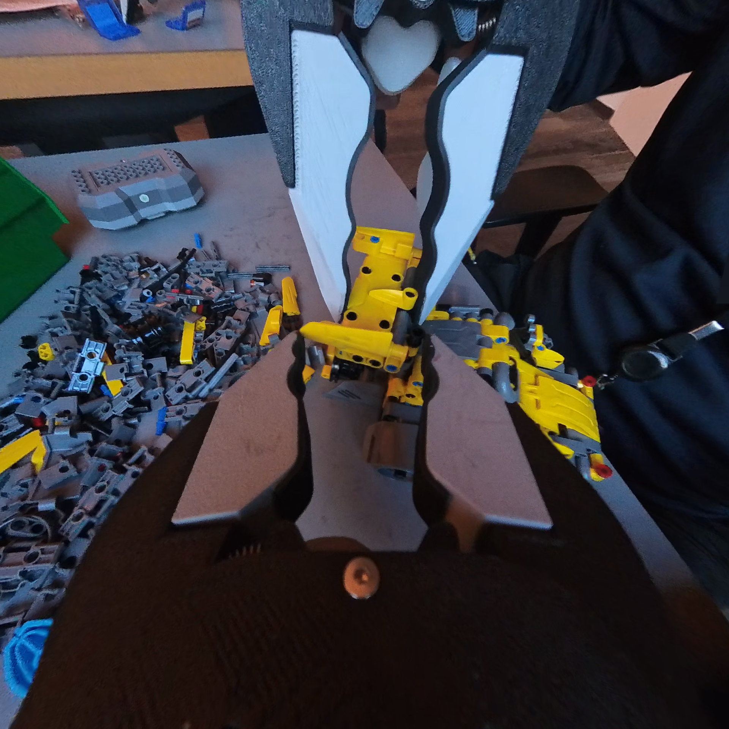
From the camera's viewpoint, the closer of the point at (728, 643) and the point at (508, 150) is the point at (508, 150).
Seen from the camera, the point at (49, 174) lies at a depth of three hundred thirty-two millimetres.
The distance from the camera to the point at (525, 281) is three hundred sixty-eight millimetres.
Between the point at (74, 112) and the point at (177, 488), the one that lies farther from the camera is the point at (74, 112).
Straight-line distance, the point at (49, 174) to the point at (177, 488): four hundred sixty-three millimetres.
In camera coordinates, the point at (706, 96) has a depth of two hundred twenty-two millimetres.
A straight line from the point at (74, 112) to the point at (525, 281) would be five hundred sixty-one millimetres long.
